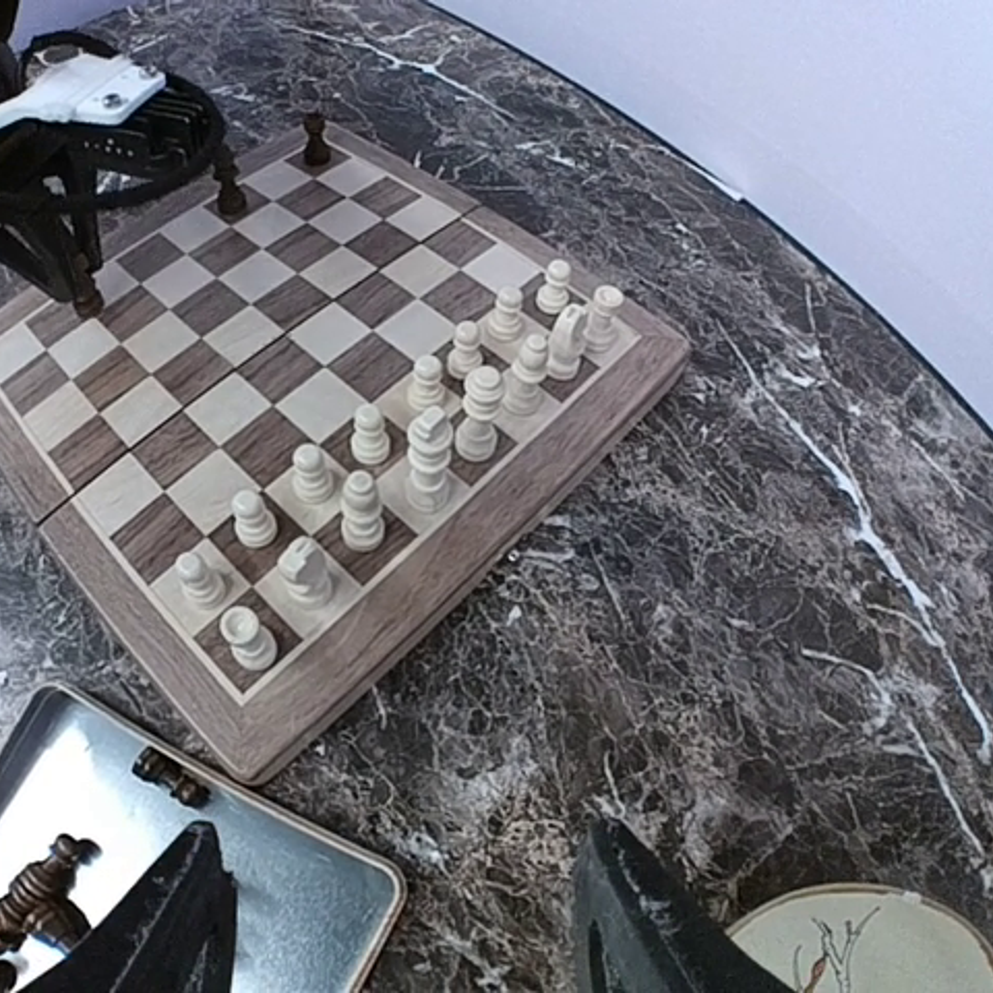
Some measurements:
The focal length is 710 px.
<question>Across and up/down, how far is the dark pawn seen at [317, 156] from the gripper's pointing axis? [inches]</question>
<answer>2.1 inches left, 4.1 inches up</answer>
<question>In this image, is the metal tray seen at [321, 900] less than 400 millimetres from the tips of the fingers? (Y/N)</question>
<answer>Y</answer>
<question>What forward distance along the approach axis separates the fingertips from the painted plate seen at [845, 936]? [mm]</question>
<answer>about 49 millimetres</answer>
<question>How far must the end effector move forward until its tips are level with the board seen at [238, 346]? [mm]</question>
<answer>about 262 millimetres</answer>
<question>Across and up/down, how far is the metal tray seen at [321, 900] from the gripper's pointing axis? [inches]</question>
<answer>1.2 inches left, 5.8 inches down</answer>
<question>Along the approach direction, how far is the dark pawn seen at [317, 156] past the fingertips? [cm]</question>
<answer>about 38.1 centimetres</answer>
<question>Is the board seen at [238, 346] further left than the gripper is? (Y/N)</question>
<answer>Y</answer>
